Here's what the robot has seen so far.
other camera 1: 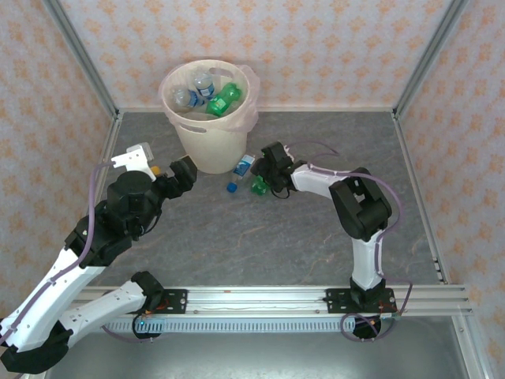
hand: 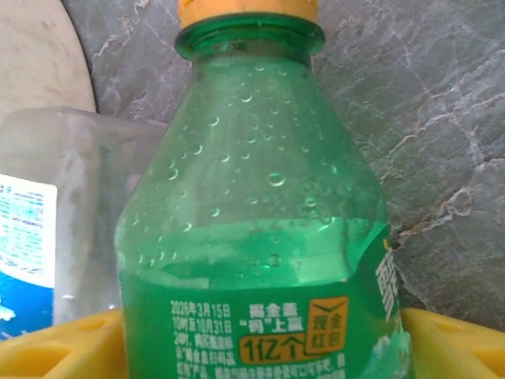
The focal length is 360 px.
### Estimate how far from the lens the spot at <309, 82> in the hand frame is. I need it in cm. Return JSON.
{"estimate_cm": 7.7}

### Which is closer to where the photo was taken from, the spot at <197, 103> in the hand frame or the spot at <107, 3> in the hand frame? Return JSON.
{"estimate": "spot at <197, 103> in the hand frame"}

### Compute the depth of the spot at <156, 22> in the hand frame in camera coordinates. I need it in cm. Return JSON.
{"estimate_cm": 13.9}

